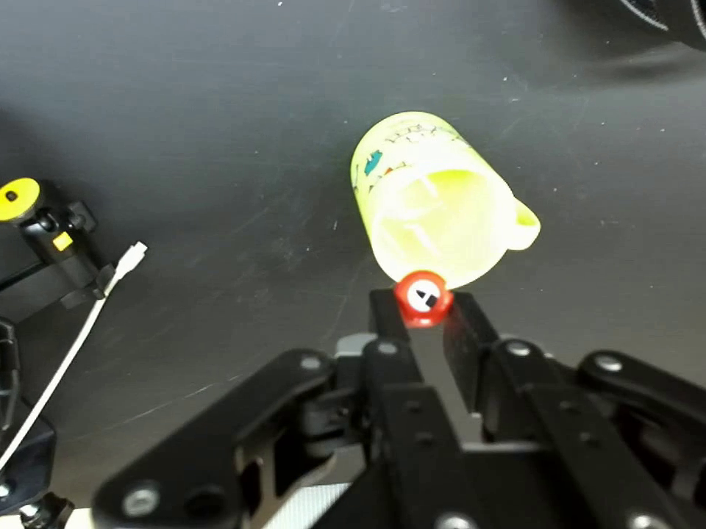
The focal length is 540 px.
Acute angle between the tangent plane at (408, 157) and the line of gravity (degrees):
1 degree
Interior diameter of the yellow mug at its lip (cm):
8.0cm
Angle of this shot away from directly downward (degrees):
34 degrees
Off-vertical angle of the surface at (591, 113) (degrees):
90 degrees
